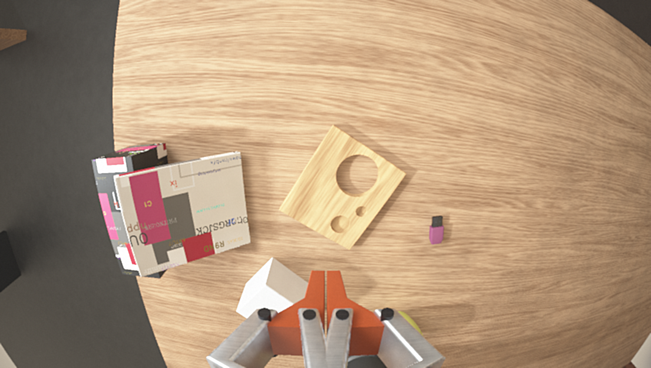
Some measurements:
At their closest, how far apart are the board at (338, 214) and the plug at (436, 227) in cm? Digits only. 5.9
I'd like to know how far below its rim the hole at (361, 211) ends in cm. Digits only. 0.5
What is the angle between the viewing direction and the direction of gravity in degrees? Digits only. 18
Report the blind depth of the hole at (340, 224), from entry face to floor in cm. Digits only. 0.6
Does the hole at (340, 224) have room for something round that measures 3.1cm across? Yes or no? no
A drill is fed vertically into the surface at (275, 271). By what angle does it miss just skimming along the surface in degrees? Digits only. 0
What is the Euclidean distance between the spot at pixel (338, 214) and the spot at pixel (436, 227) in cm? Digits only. 11.3
